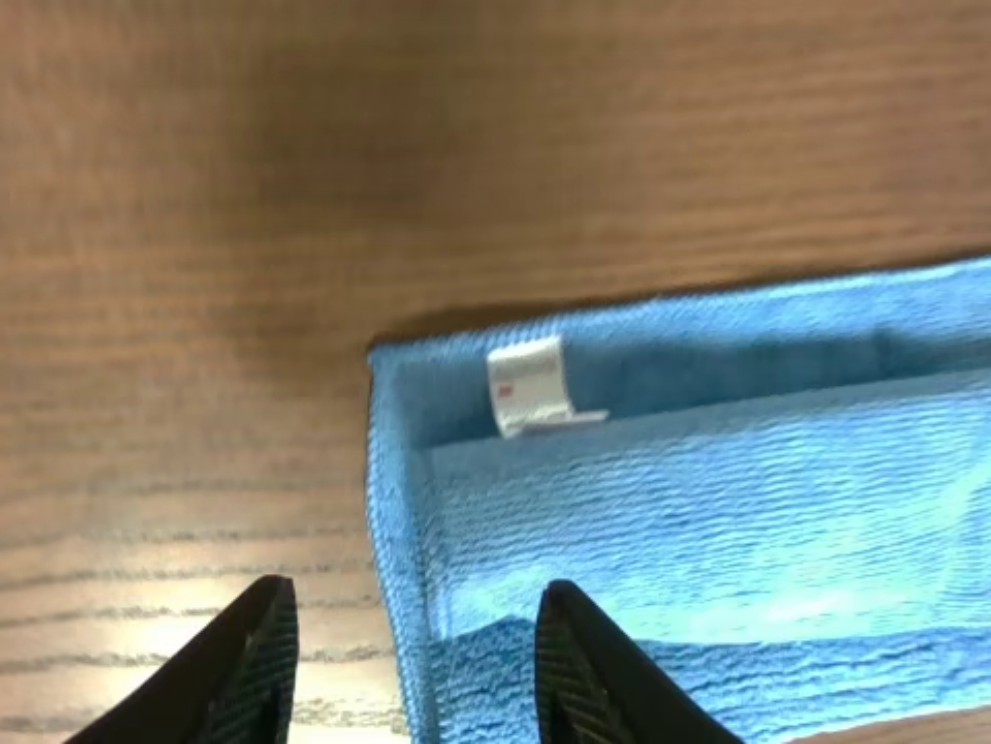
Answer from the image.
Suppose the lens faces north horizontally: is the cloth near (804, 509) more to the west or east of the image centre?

east

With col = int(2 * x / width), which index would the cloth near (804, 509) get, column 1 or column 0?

column 1

